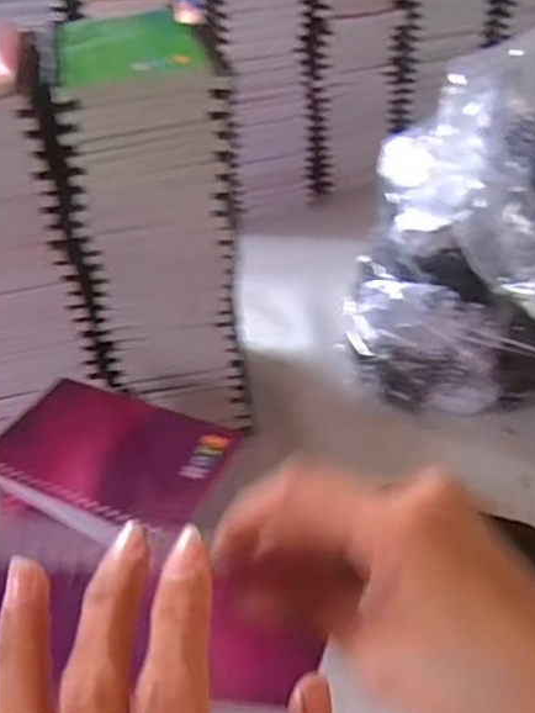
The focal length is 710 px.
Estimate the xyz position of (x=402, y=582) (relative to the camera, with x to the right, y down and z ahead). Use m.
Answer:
(0.041, 0.068, 0.214)

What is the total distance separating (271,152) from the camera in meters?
0.775

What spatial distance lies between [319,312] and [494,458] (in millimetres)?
224

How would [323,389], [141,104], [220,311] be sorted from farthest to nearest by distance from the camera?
[323,389] → [220,311] → [141,104]

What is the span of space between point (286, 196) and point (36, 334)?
0.429 meters

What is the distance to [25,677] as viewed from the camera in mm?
190

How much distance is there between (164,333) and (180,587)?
304mm

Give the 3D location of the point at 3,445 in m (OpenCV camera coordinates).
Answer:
(-0.147, 0.050, 0.394)

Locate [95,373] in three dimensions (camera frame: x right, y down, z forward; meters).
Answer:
(-0.117, 0.011, 0.482)

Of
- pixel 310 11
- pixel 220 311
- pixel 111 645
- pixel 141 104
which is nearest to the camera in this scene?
pixel 111 645

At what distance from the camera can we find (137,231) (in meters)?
0.421

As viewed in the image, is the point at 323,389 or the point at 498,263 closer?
the point at 498,263

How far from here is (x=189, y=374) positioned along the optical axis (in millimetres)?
505

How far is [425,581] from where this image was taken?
0.213 meters

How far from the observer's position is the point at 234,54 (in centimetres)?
72.0

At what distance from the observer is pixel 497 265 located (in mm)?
389

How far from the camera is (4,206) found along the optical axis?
40.1 cm

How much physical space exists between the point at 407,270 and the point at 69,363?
24.7 centimetres

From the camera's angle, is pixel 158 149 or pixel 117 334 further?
pixel 117 334

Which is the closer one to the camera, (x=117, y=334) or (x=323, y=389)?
(x=117, y=334)

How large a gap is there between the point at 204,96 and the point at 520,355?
27.0 centimetres

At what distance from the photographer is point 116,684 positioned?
18.5 centimetres

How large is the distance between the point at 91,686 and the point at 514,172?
0.382m
